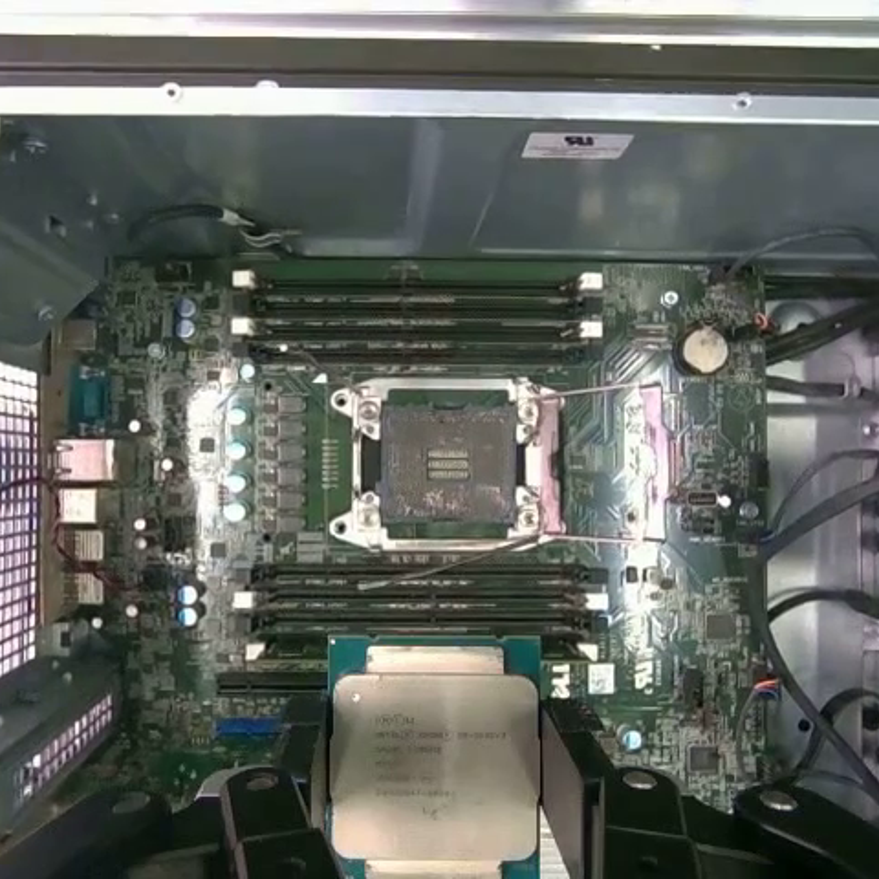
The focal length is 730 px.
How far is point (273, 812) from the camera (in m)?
0.10
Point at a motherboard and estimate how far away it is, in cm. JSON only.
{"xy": [314, 449], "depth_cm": 32.1}
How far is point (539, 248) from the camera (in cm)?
31.4
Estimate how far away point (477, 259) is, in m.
0.32
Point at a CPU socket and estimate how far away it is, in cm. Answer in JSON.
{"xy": [453, 453], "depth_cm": 31.9}
